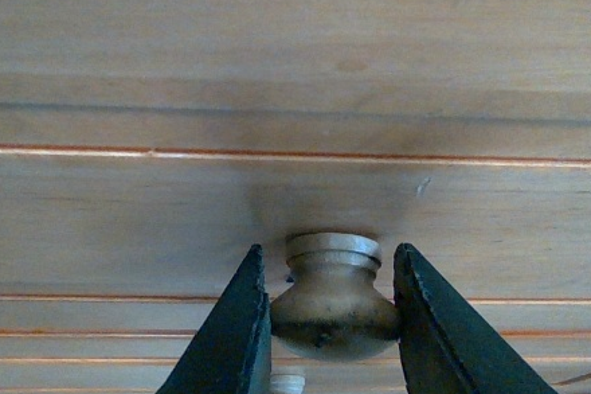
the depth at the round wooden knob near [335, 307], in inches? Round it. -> 3 inches
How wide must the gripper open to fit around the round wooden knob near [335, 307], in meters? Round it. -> 0.02 meters
